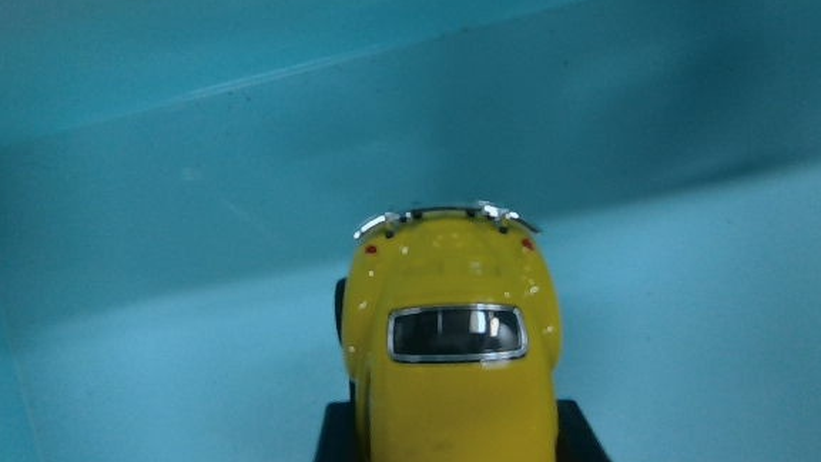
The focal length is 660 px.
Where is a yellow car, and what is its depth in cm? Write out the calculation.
Pixel: (448, 318)
Opposite edges: (348, 373), (550, 373)
Span in pixels = 550 - 348 = 202 px
Actual span ~ 4.4 cm
Distance = focal length * actual span / span in pixels = 660 * 4.4 / 202 = 14.4 cm
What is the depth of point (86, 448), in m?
0.220
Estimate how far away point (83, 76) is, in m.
0.161
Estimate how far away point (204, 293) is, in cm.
20.9
